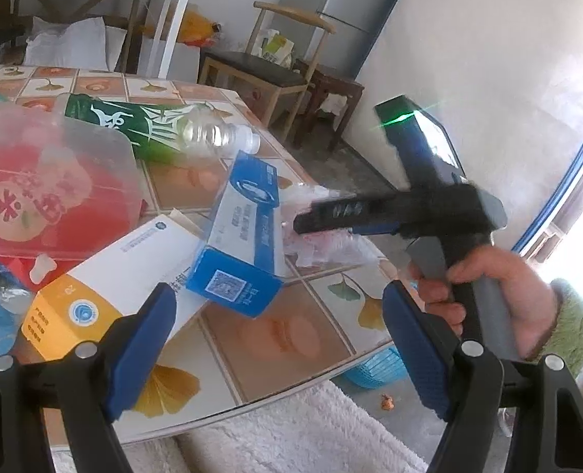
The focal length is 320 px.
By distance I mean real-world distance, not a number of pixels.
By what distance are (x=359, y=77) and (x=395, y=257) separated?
134.5cm

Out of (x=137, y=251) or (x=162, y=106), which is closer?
(x=137, y=251)

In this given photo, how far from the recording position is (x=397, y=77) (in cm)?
168.7

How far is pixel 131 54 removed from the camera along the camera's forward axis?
1395mm

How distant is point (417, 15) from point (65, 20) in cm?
211.3

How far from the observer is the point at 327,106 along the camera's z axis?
1.605 meters

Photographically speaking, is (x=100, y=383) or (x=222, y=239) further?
(x=222, y=239)

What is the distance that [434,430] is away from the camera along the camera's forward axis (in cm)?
70.1

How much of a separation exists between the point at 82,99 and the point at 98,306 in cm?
21.7

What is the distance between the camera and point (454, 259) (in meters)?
0.202

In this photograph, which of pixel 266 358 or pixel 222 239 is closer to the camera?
pixel 222 239

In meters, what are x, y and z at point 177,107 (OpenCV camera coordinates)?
(-0.118, -0.131, 0.292)

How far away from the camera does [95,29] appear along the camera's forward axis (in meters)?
1.034

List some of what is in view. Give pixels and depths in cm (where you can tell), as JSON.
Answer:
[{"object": "red package", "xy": [32, 213], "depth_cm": 16.2}, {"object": "clear plastic lid", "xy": [42, 181]}, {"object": "wooden chair", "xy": [257, 70], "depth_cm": 121.4}]

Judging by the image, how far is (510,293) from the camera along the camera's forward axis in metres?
0.175

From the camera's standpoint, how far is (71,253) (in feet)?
0.574

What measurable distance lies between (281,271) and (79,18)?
197.6cm

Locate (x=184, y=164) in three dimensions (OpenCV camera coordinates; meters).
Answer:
(-0.123, -0.081, 0.342)
